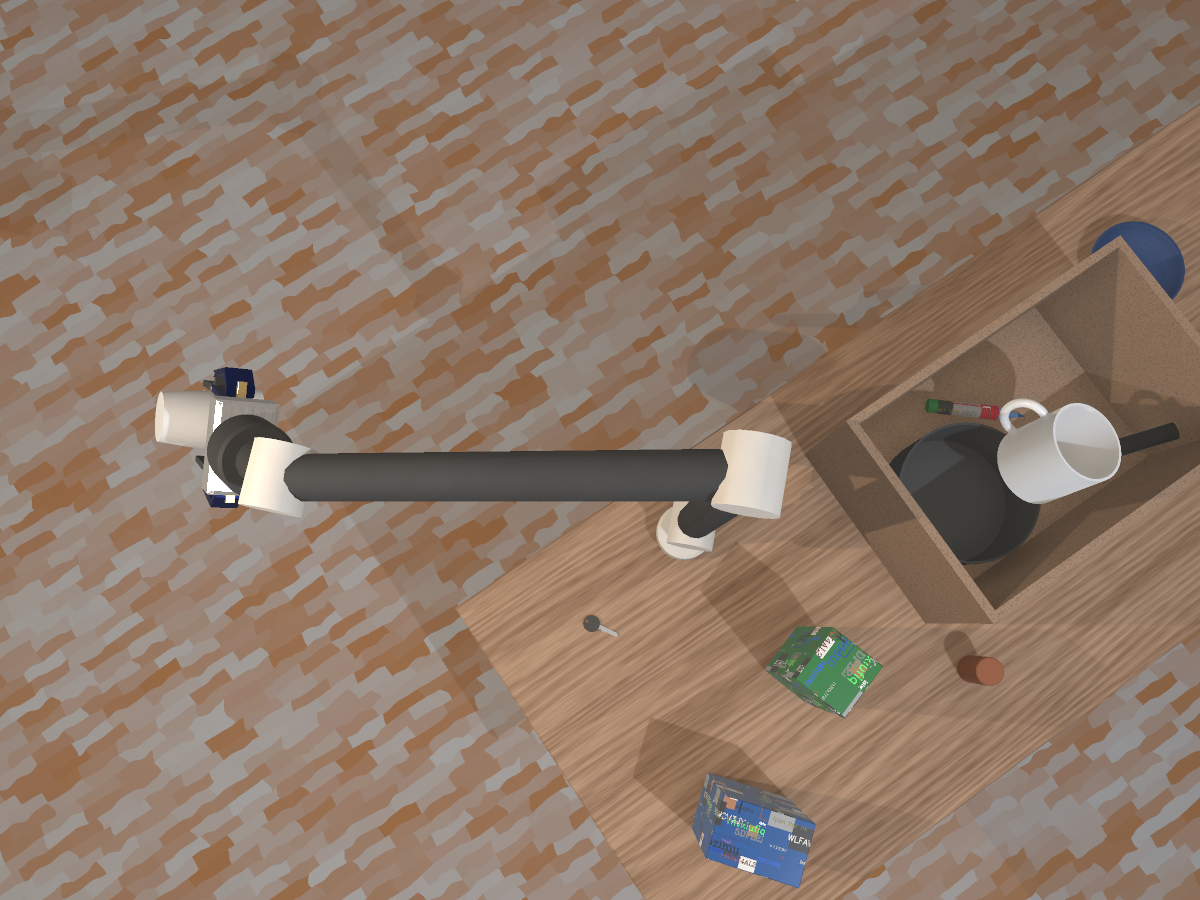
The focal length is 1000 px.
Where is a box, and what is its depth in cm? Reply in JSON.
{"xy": [752, 830], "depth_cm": 106.8}
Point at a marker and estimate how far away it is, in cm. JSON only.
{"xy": [966, 409], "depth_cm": 128.8}
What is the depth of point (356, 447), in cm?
219.6
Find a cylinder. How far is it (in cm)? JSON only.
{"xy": [980, 670], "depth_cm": 118.9}
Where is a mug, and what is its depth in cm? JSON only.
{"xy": [1041, 456], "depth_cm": 110.0}
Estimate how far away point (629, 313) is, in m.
2.250
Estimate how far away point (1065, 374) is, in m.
1.315
